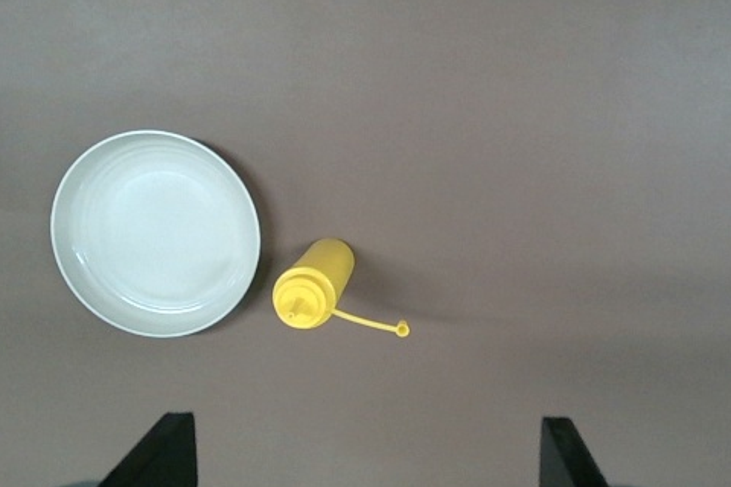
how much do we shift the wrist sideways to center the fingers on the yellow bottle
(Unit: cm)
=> 6.2 cm to the left
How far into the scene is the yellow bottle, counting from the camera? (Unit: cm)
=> 42.8 cm
